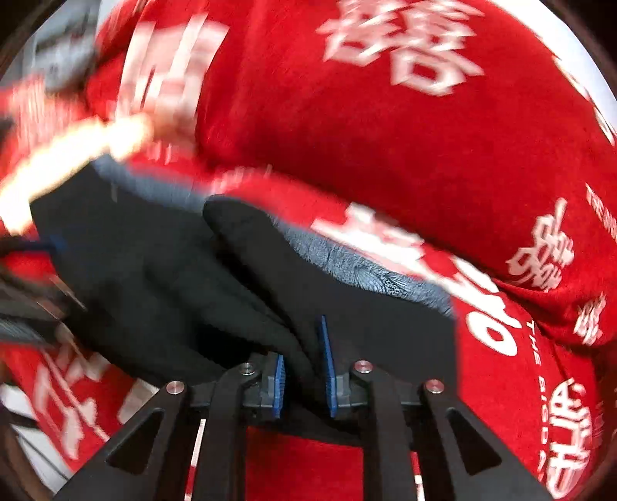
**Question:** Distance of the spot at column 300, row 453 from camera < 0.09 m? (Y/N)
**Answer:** N

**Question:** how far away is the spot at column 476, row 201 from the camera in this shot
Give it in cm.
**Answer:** 27.3 cm or so.

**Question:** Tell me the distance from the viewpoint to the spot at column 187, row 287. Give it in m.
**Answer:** It's about 0.141 m away.

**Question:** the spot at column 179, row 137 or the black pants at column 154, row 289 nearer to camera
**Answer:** The black pants at column 154, row 289, I think.

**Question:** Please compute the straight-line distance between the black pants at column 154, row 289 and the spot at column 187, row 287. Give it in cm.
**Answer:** They're about 3.2 cm apart.

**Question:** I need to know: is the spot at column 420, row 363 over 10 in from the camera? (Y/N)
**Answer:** N

